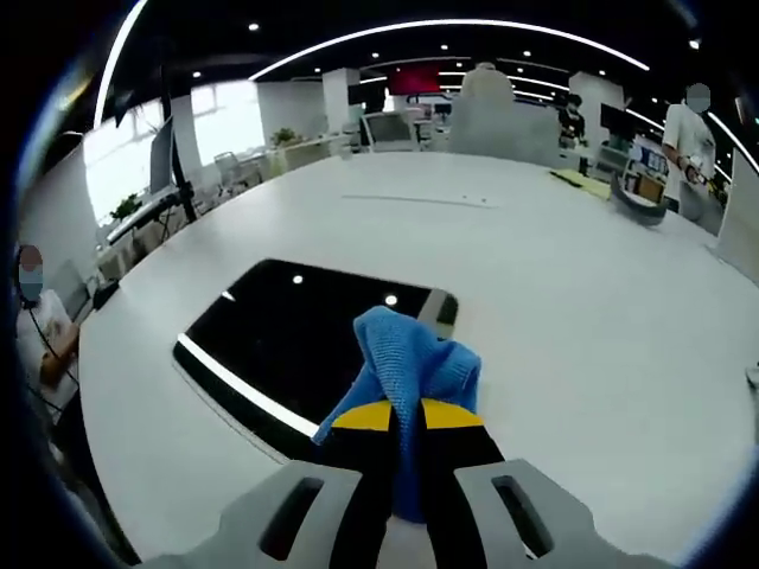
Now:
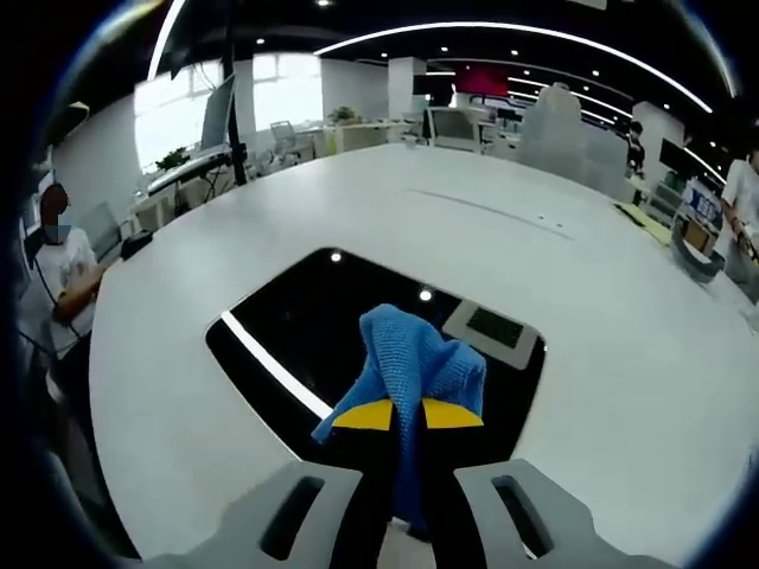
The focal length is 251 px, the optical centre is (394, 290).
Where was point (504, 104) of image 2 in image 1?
[440, 100]
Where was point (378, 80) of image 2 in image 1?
[315, 95]
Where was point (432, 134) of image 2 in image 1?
[370, 141]
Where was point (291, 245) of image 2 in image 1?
[242, 267]
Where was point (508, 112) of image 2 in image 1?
[444, 106]
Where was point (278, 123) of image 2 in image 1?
[221, 155]
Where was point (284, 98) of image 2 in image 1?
[225, 129]
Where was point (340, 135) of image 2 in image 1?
[283, 157]
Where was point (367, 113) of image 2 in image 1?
[307, 130]
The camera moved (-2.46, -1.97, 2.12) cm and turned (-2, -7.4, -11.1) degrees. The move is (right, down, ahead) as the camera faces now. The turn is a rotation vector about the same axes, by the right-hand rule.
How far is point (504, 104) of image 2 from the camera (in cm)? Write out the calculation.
In image 1: (440, 100)
Lens distortion: too large to triangulate
Estimated depth ≈ 480.0 cm
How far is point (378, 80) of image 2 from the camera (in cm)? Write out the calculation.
In image 1: (315, 95)
Lens distortion: too large to triangulate
Estimated depth ≈ 468.4 cm
